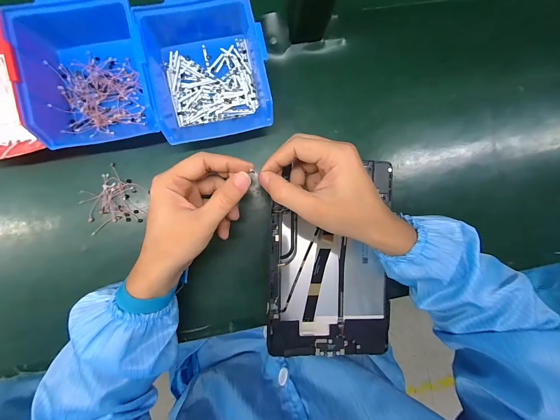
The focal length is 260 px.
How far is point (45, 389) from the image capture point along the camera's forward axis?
281mm

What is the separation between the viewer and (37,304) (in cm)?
32.2

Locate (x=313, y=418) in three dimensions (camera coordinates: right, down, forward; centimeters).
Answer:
(3.4, 20.9, 26.5)

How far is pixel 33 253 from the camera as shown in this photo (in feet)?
1.054

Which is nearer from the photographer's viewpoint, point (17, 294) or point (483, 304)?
point (483, 304)

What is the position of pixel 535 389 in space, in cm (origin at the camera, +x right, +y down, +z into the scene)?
(21.3, 15.0, 22.0)

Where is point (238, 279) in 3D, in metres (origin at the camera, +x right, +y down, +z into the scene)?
(-0.054, 0.091, 0.345)

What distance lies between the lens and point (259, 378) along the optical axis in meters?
0.352

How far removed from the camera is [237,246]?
34.4 cm

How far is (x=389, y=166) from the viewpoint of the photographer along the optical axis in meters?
0.331

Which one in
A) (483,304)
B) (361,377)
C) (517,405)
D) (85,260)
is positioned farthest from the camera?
(85,260)

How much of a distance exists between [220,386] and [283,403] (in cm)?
9.4

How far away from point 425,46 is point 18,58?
19.17 inches

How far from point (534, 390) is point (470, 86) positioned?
36.0cm

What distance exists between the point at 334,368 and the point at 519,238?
0.312m

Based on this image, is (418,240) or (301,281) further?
(301,281)

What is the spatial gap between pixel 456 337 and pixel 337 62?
373 mm

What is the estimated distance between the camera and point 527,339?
255 mm

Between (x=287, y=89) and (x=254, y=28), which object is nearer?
(x=254, y=28)

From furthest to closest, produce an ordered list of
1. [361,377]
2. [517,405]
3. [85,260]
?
1. [85,260]
2. [361,377]
3. [517,405]

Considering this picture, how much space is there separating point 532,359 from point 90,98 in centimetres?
53.2

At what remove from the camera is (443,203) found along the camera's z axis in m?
0.368

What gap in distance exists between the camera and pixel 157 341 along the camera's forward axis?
0.915ft
